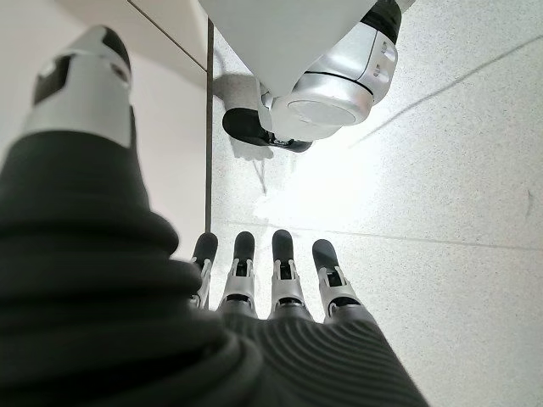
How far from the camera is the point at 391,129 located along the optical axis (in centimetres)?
52.1

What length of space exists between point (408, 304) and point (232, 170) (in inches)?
18.08

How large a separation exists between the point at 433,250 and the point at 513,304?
0.626ft

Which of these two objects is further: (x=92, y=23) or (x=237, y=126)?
(x=237, y=126)

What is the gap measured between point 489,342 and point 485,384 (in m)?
0.095

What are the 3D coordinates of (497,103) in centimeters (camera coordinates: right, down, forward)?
(45.0, -15.7, 50.3)

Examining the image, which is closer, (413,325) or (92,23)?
(92,23)

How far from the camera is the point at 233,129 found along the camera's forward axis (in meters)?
0.528

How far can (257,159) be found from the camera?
549 mm

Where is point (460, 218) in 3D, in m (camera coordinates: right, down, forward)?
(0.405, 0.058, 0.533)

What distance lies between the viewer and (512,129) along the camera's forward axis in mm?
506

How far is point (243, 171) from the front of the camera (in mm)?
554

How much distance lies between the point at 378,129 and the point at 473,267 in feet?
1.100

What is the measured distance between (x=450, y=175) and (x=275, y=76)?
48.8 centimetres

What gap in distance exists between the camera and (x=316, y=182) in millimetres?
544

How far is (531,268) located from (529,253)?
0.102 feet

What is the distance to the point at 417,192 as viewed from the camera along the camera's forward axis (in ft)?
1.747

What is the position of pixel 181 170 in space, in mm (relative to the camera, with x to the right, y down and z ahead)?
(-103, -26, 379)

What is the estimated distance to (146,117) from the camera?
0.285m

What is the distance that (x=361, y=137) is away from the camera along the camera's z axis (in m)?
0.526
